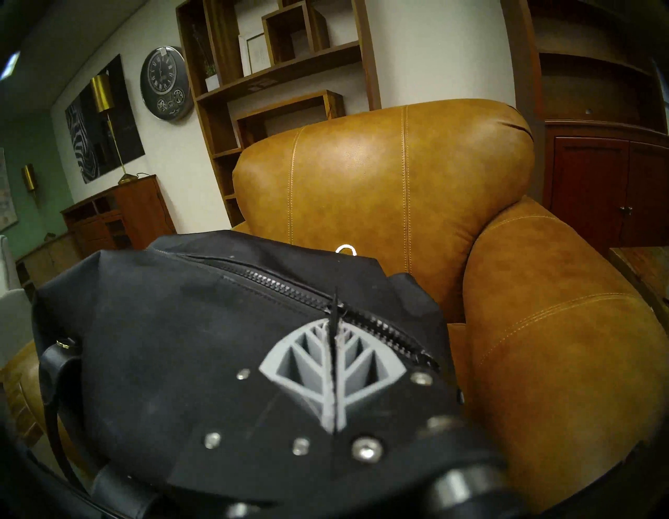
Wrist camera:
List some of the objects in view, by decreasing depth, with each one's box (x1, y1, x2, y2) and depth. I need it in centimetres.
- reddish wooden cabinet: [61, 176, 176, 256]; 205.2 cm
- round wall clock: [140, 46, 194, 121]; 174.7 cm
- gold table lamp: [90, 74, 139, 184]; 174.4 cm
- white picture frame: [238, 32, 270, 77]; 146.2 cm
- potted plant: [193, 24, 220, 92]; 142.9 cm
- wooden bookshelf: [176, 0, 381, 226]; 123.9 cm
- brown leather armchair: [233, 100, 669, 511]; 20.0 cm

